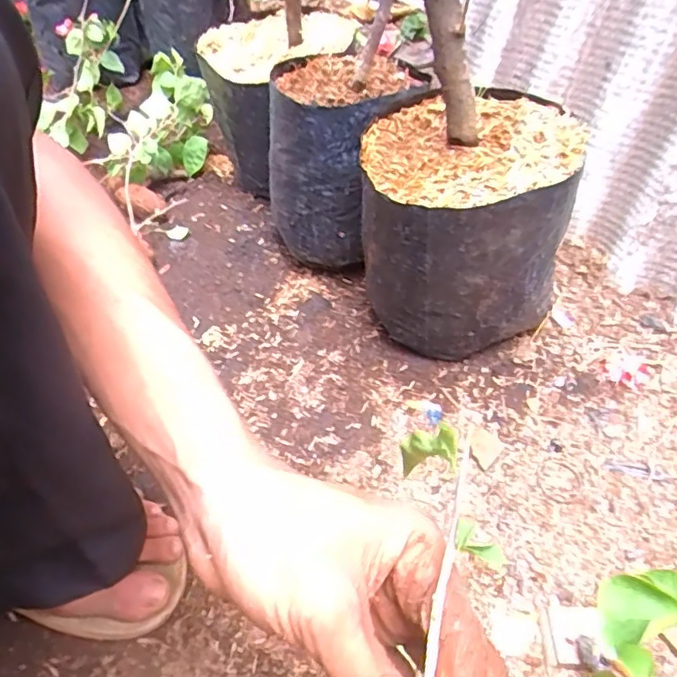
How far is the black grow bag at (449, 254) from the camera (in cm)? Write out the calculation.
Edge pixels: (437, 91), (437, 358)
True size ≈ 22.5 cm
Size in the image = 358 - 91 = 267 px
Focal length ≈ 570 px
Distance = focal length · true size / size in the image = 570 · 22.5 / 267 = 48.0 cm
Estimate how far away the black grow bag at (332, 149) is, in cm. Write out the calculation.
Edge pixels: (306, 58), (306, 265)
True size ≈ 20.6 cm
Size in the image = 265 - 58 = 207 px
Distance = focal length · true size / size in the image = 570 · 20.6 / 207 = 56.7 cm
